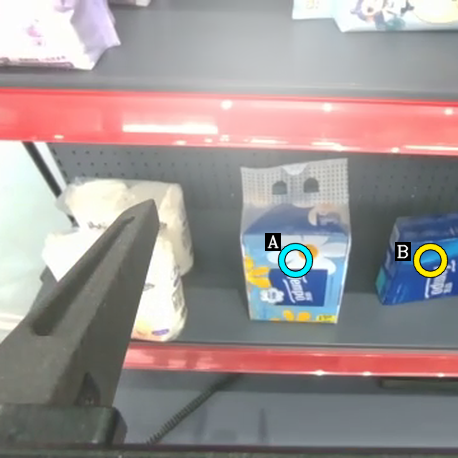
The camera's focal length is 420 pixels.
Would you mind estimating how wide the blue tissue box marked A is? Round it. about 13 cm
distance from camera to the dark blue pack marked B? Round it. about 58 cm
